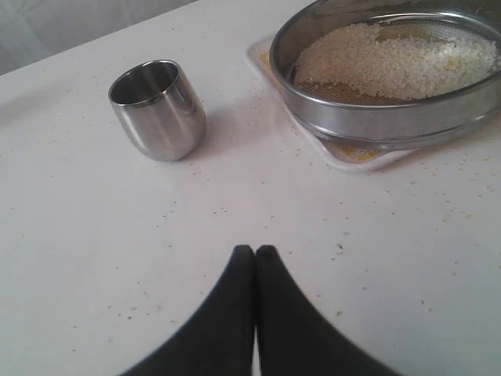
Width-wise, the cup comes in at 0.070m.
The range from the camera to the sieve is 0.278m.
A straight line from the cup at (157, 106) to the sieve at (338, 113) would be 0.147m long.
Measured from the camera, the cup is 0.319m away.
